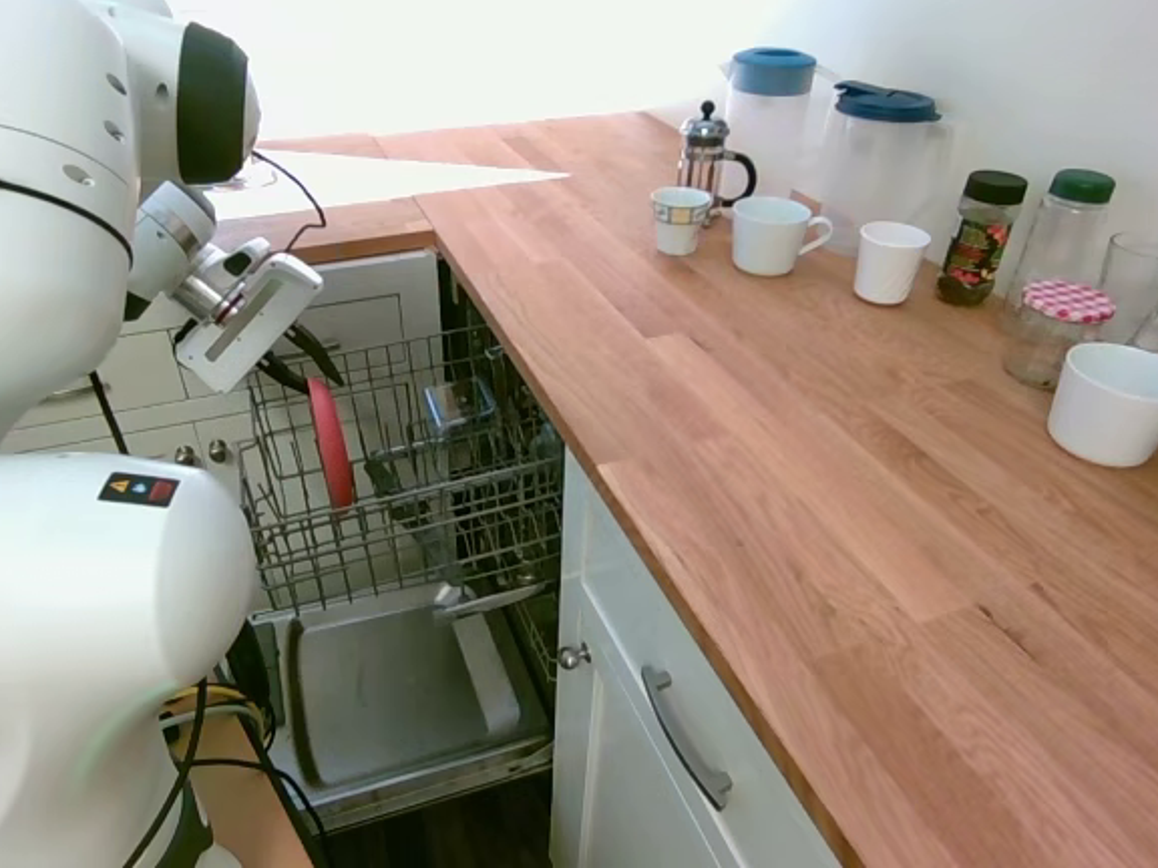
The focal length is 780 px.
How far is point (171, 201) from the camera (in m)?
0.84
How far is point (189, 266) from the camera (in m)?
0.92
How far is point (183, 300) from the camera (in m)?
0.94
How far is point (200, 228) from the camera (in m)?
0.86
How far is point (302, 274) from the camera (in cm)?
95.6
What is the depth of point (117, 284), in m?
0.80
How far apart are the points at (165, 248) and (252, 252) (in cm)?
11.2
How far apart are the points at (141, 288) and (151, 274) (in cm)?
1.8
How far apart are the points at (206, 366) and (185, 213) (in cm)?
22.3
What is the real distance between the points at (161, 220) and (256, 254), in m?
0.12
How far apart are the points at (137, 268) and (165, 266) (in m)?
0.03
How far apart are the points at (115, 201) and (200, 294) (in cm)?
25.6
